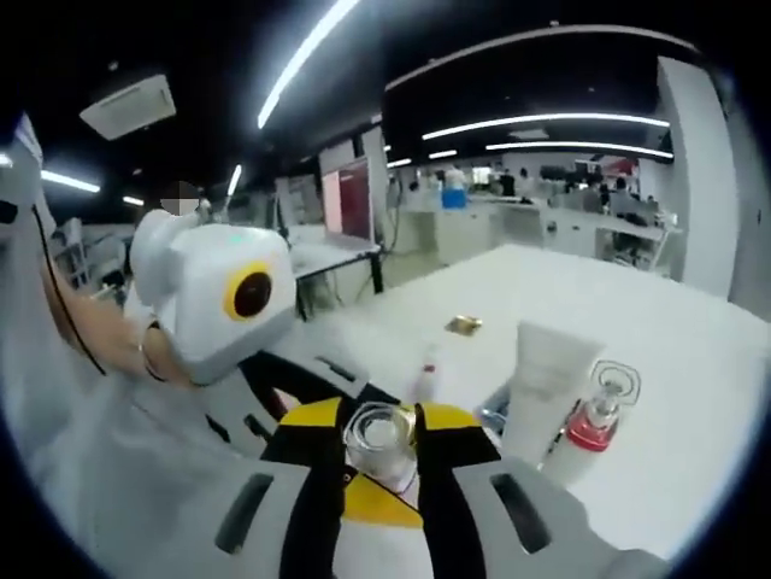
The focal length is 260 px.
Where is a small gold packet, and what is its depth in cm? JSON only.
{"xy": [463, 323], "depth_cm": 51.3}
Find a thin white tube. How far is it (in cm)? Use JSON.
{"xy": [425, 373], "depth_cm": 34.9}
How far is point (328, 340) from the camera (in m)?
0.523
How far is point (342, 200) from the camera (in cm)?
75.2
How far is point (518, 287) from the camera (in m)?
0.646
